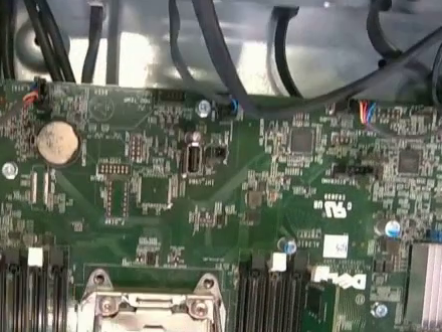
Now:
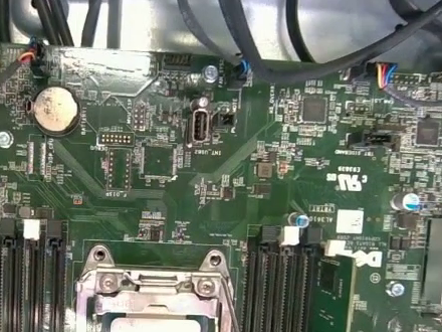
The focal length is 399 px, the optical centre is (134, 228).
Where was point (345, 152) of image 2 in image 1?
[330, 181]
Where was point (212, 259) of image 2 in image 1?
[205, 282]
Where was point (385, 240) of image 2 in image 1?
[369, 264]
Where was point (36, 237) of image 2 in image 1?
[39, 264]
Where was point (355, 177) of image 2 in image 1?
[340, 204]
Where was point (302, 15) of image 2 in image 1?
[290, 52]
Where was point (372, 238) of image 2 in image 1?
[356, 262]
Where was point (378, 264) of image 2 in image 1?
[362, 286]
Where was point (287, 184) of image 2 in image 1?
[276, 211]
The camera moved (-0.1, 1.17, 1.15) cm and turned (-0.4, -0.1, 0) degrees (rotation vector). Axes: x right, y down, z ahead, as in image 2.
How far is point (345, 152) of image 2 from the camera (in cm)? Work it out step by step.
Same point in image 1: (330, 181)
Lens distortion: small
Corrected for the turn = (330, 181) rotated by (0.4, 0.1, 0) degrees = (331, 178)
Disparity in y = 178 - 152 = 26 px
Pixels from centre = 178 - 228 = -50 px
Depth = (focal length * move down - pixels from centre * move ahead) / disparity = (399 * 1.17 - (-50) * 1.15) / 26 = (466.83 - (-57.5)) / 26 = 524.33 / 26 = 20.2 cm
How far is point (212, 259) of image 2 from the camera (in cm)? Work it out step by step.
Same point in image 1: (205, 282)
Lens distortion: small
Corrected for the turn = (205, 282) rotated by (0.4, 0.1, 0) degrees = (206, 279)
Disparity in y = 279 - 259 = 20 px
Pixels from centre = 279 - 228 = 51 px
Depth = (focal length * move down - pixels from centre * move ahead) / disparity = (399 * 1.17 - 51 * 1.15) / 20 = (466.83 - 58.65) / 20 = 408.18 / 20 = 20.4 cm
